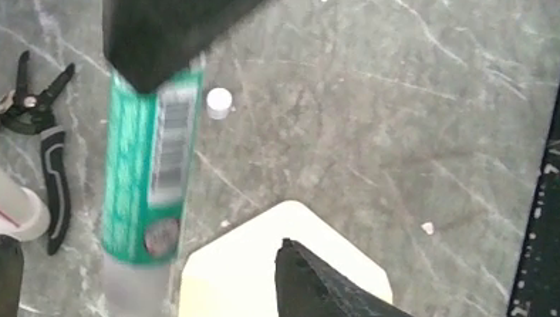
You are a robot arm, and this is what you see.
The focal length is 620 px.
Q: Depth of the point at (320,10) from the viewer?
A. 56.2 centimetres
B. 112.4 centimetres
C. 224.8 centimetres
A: A. 56.2 centimetres
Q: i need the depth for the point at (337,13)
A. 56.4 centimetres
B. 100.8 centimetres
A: A. 56.4 centimetres
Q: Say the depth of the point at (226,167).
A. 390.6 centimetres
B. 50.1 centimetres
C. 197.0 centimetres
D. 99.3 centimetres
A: B. 50.1 centimetres
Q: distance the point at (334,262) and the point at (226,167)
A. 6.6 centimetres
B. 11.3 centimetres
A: B. 11.3 centimetres
